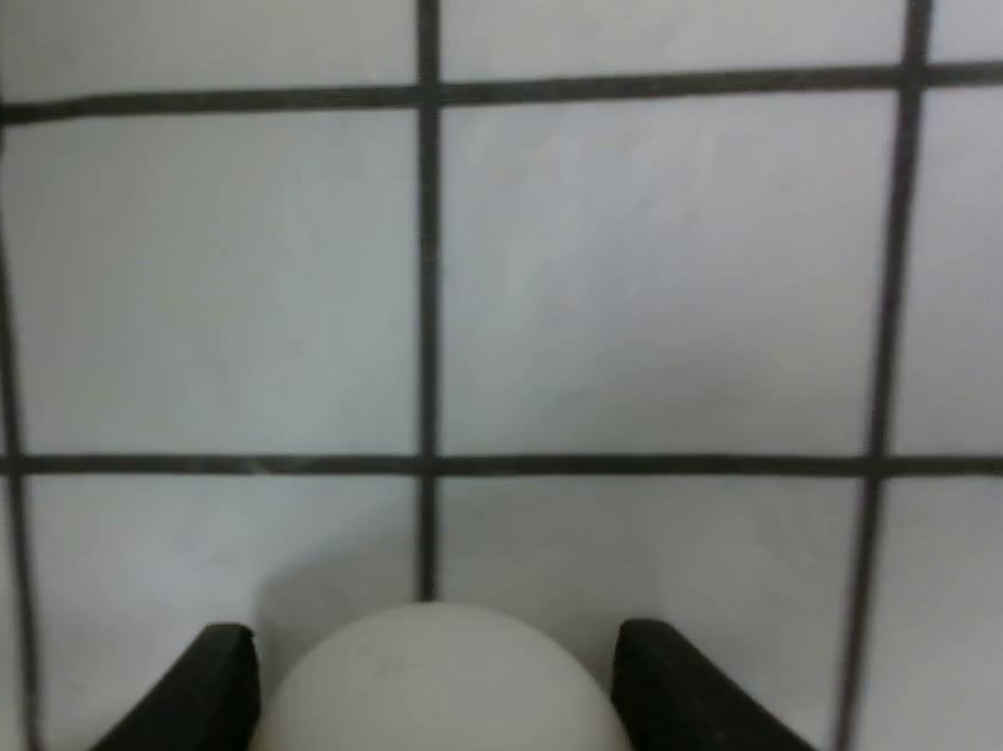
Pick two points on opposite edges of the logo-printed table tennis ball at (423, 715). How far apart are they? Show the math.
Real span ≈ 3.4 cm
Opposite edges: (264, 715), (616, 715)
Span in pixels = 616 - 264 = 352 px
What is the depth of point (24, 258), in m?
0.114
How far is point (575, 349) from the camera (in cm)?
11.1
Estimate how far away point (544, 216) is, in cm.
10.8
